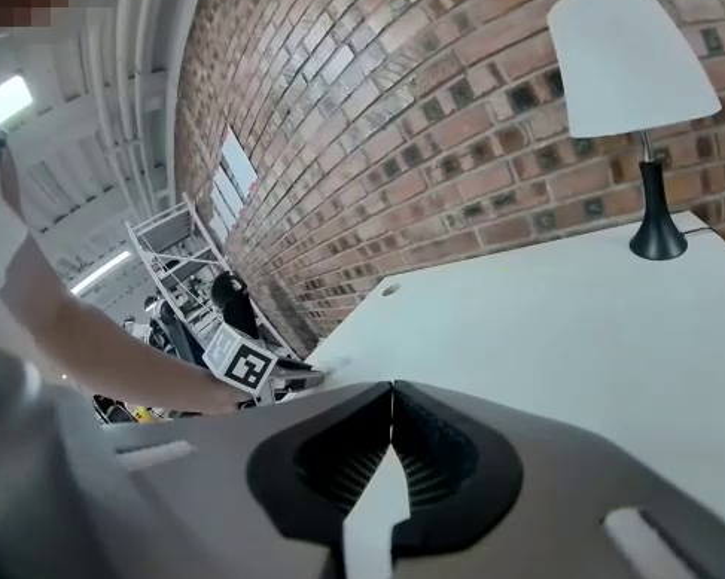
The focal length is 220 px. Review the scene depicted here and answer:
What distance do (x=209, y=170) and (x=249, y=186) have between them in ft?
1.85

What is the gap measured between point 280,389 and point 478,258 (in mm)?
503

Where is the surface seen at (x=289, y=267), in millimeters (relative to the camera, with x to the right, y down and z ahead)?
(-400, -119, 1211)

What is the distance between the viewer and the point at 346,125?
51.1 centimetres

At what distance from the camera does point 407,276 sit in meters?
0.66

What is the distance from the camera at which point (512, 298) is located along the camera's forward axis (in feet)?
1.04

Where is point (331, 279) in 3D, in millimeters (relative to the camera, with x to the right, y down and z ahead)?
(-141, -46, 1006)

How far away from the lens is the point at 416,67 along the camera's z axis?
327 millimetres

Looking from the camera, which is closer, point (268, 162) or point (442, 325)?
point (442, 325)

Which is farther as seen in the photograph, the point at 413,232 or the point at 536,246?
the point at 413,232

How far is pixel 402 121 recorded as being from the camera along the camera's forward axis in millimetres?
421

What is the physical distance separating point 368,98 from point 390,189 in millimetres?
235

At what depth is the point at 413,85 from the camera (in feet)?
1.17

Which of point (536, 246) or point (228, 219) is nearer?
point (536, 246)

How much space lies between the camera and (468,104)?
1.053 ft

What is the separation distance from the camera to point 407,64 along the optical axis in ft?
1.09

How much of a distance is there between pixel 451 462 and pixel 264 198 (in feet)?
3.76

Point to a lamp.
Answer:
(630, 64)
